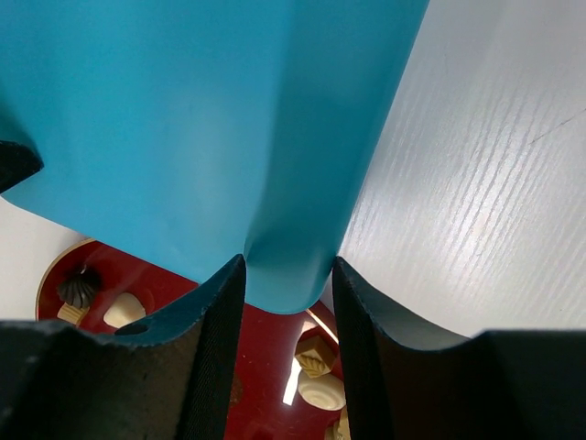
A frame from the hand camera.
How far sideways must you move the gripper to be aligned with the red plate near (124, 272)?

5.1 inches left

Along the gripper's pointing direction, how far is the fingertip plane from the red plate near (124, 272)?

2.6 inches

